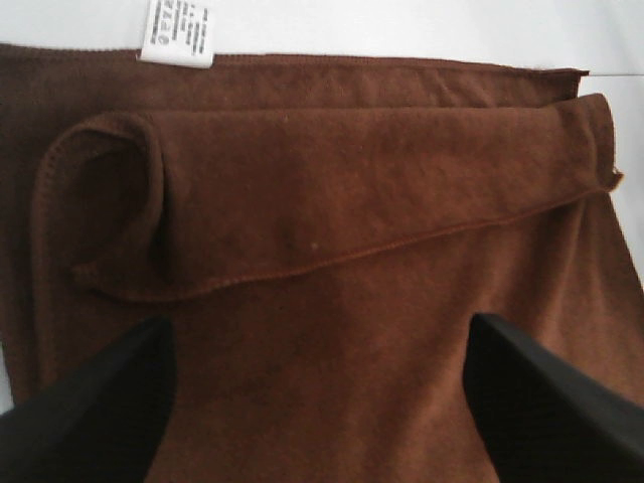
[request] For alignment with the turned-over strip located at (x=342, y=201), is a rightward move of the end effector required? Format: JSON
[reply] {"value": true}
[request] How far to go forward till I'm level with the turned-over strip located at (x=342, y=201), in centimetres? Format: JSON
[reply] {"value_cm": 10.8}
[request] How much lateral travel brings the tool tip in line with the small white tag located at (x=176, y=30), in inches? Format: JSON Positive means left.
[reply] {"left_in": 2.1}
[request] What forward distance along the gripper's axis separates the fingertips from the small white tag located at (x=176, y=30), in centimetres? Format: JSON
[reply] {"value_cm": 10.2}
